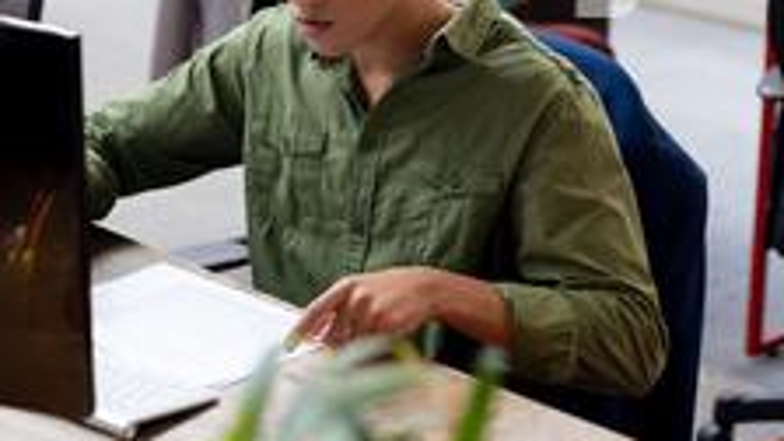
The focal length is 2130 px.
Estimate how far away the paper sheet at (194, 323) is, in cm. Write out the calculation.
Opposite edges: (93, 289), (281, 340)
Physical span ≈ 17.9 cm
Apparent span = √((281 - 93)² + (340 - 289)²) = 195 px
Distance = focal length × physical span / apparent span = 2130 × 17.9 / 195 = 195.5 cm
